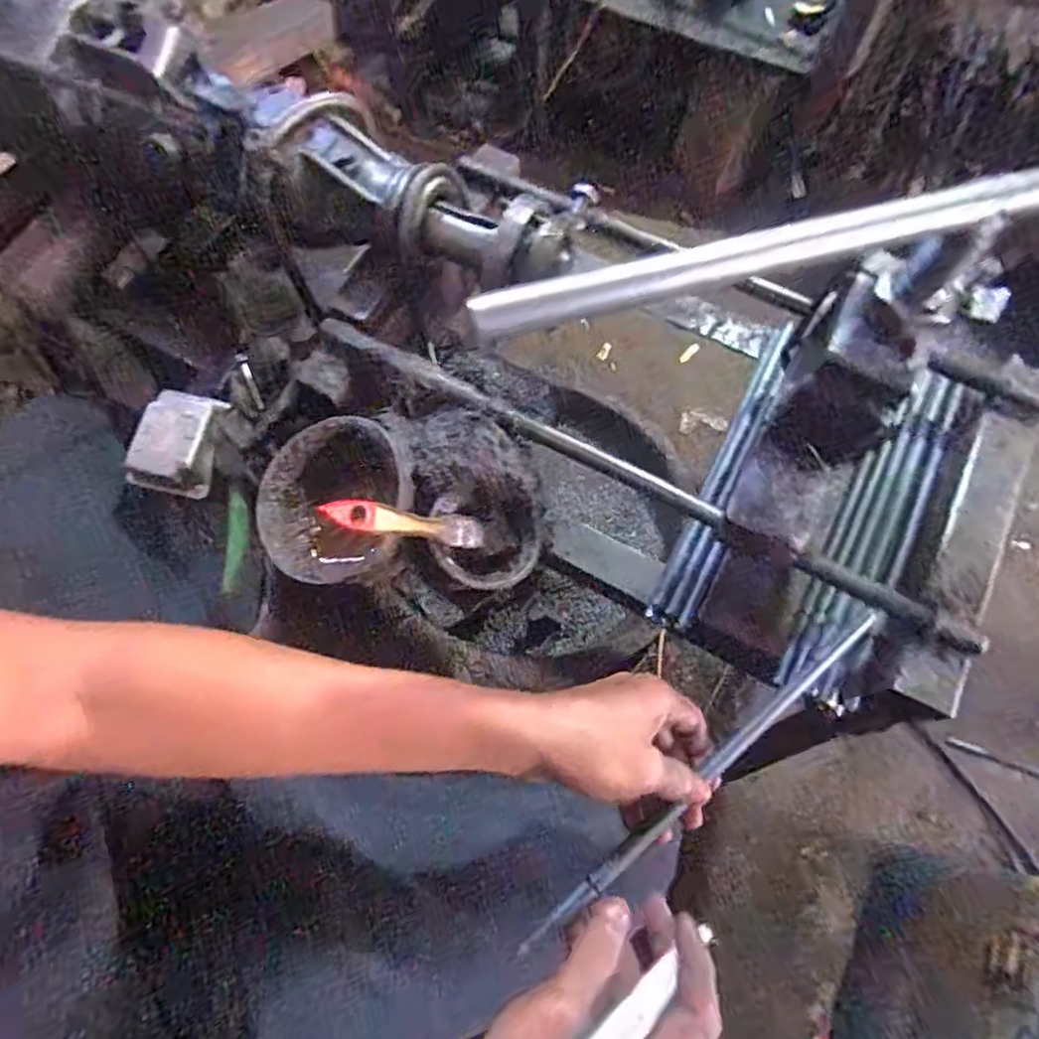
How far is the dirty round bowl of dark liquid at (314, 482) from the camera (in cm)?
48.7
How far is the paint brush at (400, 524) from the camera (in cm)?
43.6
